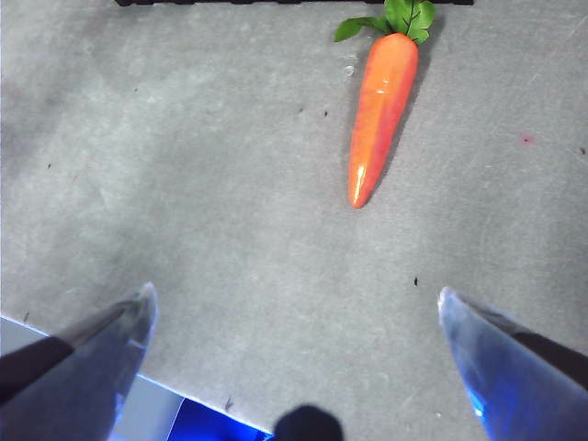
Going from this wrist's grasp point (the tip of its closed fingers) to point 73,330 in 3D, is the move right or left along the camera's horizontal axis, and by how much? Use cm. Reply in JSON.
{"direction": "left", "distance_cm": 5.3}

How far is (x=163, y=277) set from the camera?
0.35 meters

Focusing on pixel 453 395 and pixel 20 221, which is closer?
pixel 453 395

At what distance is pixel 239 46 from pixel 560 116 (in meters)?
0.29

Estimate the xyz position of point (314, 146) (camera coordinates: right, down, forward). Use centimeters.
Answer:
(1.1, -6.2, 35.5)

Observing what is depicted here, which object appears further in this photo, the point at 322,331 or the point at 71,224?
the point at 71,224

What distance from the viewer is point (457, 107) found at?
12.98 inches

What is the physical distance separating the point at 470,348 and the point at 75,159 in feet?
1.42

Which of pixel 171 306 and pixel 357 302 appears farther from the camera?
pixel 171 306

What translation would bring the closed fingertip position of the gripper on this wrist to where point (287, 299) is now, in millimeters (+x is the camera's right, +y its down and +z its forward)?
(-11, 36, 183)

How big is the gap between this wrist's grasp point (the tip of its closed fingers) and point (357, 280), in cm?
17.9

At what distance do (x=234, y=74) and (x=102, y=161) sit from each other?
0.16 meters

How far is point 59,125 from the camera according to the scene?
45.2 cm

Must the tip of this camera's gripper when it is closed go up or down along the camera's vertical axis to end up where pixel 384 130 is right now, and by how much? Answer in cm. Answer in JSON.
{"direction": "up", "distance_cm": 9.3}

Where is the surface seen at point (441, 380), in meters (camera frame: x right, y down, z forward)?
(0.091, 0.105, 0.269)

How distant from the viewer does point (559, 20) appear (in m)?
0.33

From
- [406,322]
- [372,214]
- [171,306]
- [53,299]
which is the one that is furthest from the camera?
[53,299]

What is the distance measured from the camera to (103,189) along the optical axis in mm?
403

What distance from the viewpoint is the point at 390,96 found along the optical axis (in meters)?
0.32

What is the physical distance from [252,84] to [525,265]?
0.28m

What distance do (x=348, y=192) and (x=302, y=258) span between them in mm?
63

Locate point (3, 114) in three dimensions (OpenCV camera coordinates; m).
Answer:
(-0.350, -0.123, 0.486)

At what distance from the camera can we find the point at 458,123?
32.5 centimetres

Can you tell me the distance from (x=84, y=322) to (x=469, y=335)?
0.10m

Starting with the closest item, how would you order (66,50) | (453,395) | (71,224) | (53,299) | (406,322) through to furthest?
1. (453,395)
2. (406,322)
3. (53,299)
4. (71,224)
5. (66,50)

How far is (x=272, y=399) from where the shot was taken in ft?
0.97

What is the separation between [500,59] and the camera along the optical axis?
33.3 cm
